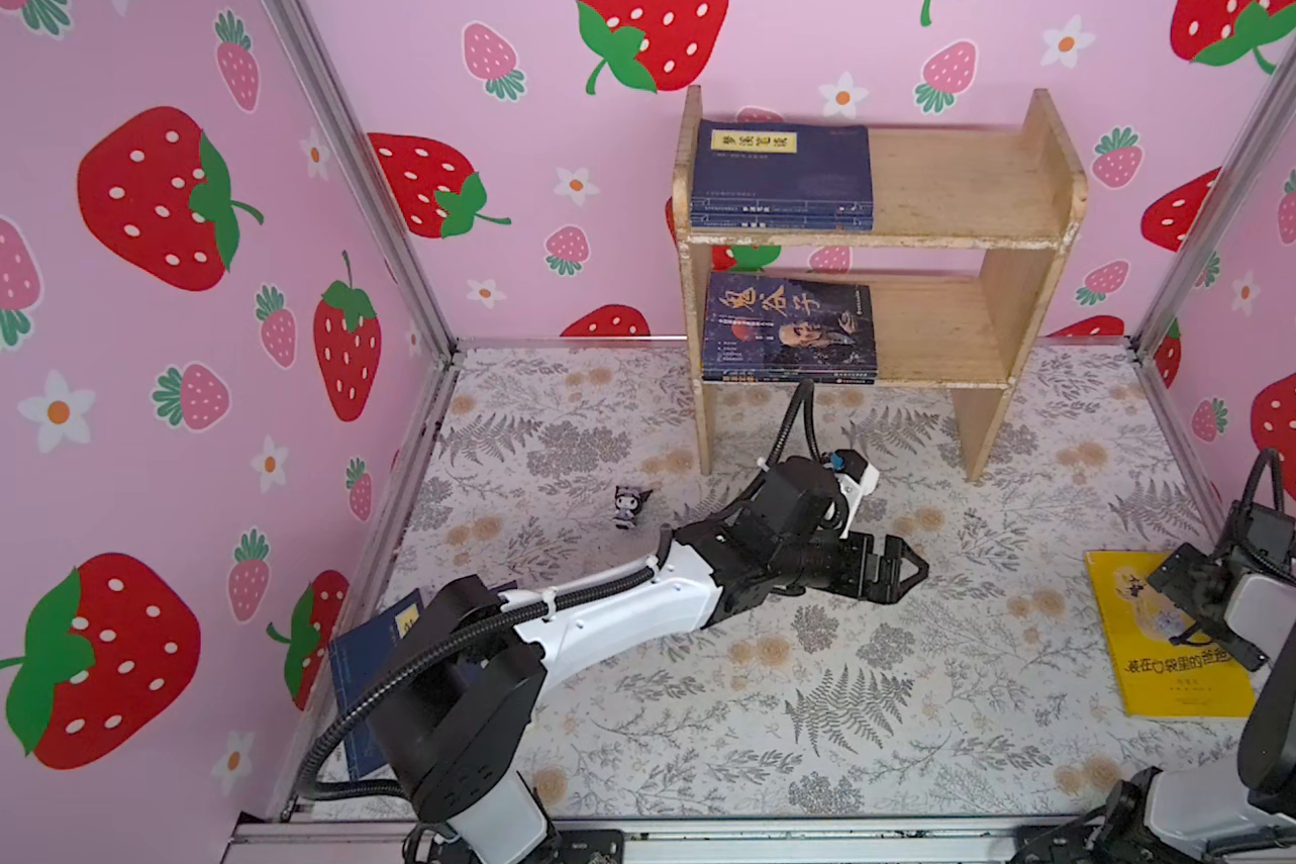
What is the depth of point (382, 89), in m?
0.943
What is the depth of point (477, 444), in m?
1.113
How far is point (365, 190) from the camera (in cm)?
101.0
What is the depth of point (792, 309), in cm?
93.7
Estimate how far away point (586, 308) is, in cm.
123.0
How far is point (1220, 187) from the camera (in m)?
1.045
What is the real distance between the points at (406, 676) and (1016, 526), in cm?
82.5
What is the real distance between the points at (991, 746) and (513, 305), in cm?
95.2
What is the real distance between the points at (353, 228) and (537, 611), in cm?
80.1
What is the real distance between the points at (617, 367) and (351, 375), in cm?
38.8
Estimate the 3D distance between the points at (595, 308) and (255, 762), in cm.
76.0
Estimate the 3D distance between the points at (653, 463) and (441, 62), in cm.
59.1
